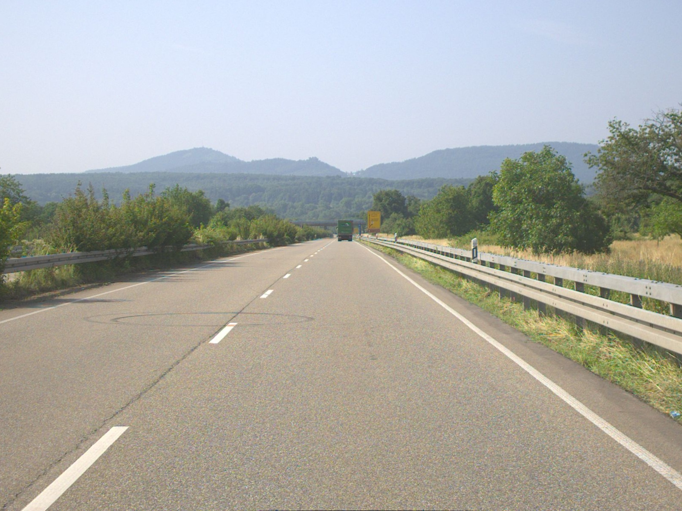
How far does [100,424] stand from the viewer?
11.3 meters

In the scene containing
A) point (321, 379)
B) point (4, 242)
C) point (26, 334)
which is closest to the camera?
point (321, 379)

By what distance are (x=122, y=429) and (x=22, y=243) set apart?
63.5ft

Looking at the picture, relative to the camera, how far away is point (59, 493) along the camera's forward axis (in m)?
8.39

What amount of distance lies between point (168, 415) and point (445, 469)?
3.21 meters

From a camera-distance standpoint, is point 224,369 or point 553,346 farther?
point 553,346

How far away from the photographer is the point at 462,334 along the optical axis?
20.5 meters

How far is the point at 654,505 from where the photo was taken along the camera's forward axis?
813cm

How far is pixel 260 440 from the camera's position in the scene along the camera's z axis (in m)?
10.6

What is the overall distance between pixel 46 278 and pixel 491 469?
26.2m

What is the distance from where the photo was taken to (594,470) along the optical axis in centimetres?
928

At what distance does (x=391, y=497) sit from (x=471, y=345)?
10.4m

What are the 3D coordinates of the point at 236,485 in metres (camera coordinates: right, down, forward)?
(-0.62, 1.36, 8.69)

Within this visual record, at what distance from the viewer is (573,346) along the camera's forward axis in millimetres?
18940

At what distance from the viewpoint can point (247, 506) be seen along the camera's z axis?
8010mm

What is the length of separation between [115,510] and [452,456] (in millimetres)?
2717

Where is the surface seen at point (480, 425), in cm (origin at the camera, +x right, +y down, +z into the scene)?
(108, 131, 1132)

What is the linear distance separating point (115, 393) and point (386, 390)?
2.51m

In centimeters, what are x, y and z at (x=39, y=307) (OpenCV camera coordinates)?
(-556, 95, 2702)

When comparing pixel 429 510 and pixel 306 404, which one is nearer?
pixel 429 510

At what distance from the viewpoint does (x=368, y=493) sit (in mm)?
8406

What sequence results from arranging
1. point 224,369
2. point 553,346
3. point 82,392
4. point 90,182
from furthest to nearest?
point 90,182 → point 553,346 → point 224,369 → point 82,392

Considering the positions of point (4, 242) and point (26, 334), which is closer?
point (26, 334)
